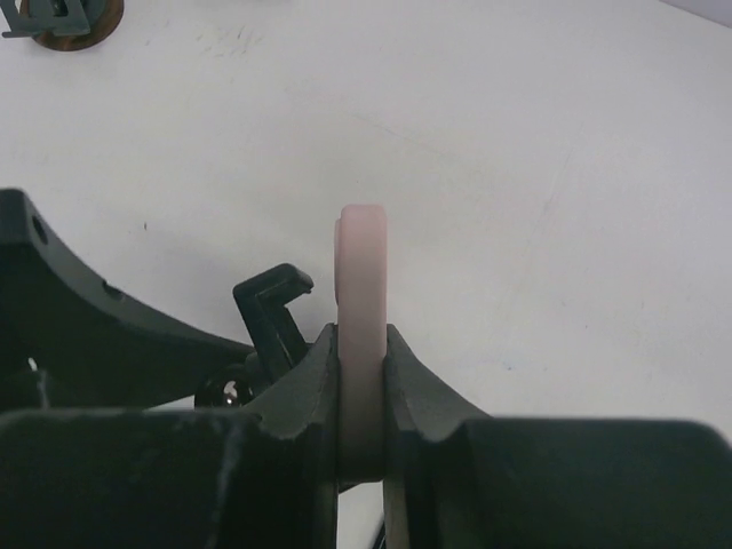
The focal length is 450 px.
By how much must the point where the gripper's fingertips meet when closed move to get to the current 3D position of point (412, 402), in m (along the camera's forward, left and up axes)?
(-0.067, -0.010, -0.005)

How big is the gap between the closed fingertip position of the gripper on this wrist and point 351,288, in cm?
3.3

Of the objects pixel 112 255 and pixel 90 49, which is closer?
pixel 112 255

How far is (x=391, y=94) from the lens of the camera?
16.07 inches

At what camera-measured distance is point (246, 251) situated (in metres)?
0.368

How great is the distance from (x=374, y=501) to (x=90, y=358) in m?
0.240

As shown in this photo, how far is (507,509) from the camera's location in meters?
0.030

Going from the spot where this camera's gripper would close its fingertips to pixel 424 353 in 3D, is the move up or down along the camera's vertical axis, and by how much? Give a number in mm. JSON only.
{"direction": "down", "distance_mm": 40}

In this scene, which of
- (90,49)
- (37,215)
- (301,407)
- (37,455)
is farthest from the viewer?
(90,49)

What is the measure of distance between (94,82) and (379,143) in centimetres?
26.9

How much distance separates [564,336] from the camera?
1.160 ft

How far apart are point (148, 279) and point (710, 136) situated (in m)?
0.510

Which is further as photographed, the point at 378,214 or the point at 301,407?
the point at 378,214

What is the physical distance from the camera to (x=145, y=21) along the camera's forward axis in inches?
16.71

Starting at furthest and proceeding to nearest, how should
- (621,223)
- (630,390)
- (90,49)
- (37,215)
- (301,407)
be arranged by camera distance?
1. (90,49)
2. (621,223)
3. (630,390)
4. (37,215)
5. (301,407)

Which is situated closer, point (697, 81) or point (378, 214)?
point (378, 214)

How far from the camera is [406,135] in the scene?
0.397m

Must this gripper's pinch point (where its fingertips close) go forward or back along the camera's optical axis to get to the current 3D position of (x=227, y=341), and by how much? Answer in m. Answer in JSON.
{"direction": "forward", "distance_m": 0.040}

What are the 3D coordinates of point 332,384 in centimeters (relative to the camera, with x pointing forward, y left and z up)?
(9.5, 0.7, -2.2)

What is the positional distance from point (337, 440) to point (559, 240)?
32.7cm

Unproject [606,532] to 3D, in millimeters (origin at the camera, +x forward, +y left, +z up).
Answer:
(29, -16, -16)

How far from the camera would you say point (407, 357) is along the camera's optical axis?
10.9 cm

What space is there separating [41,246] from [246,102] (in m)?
0.327

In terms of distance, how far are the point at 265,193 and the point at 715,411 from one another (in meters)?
0.398

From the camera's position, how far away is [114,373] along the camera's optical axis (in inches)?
6.22

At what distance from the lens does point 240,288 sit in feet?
0.587

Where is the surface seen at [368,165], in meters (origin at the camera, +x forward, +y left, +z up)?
(0.389, -0.001, 0.100)
